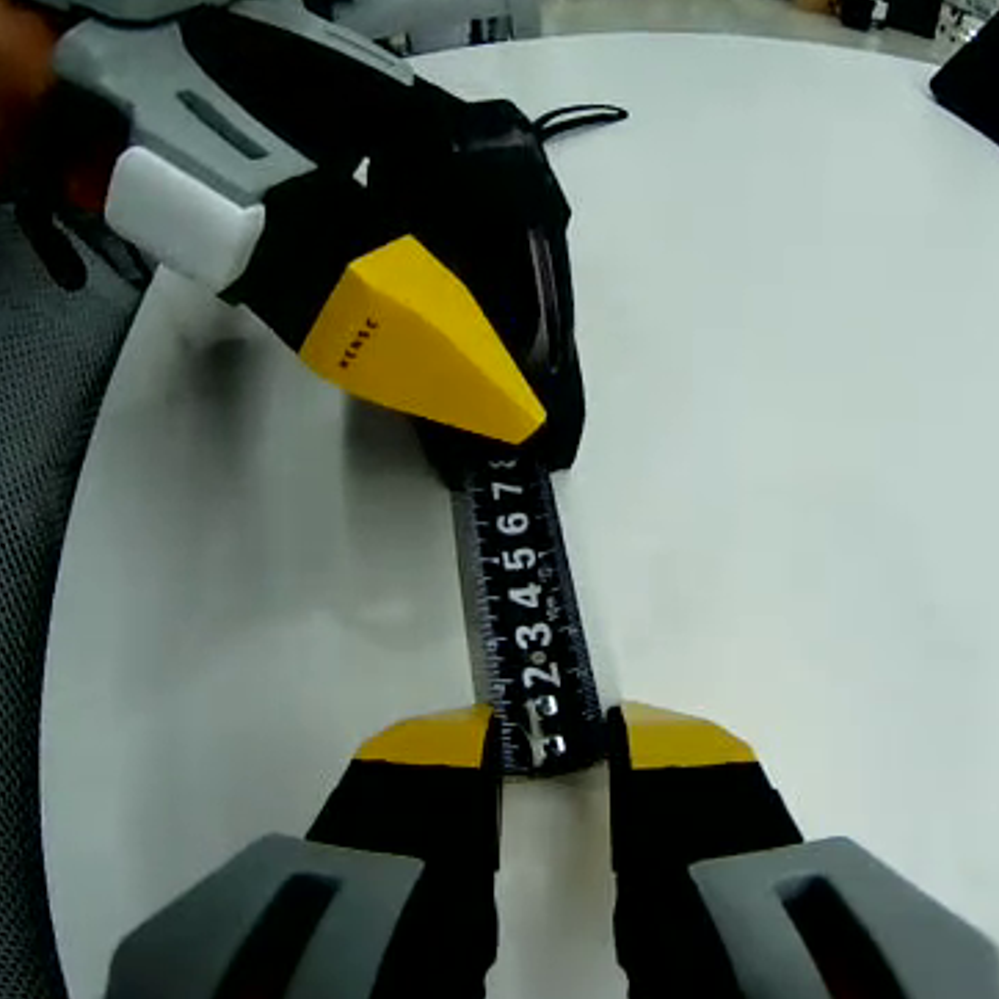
breadth of the tape measure: 2.4 centimetres
camera-to-tape measure distance: 12.2 centimetres
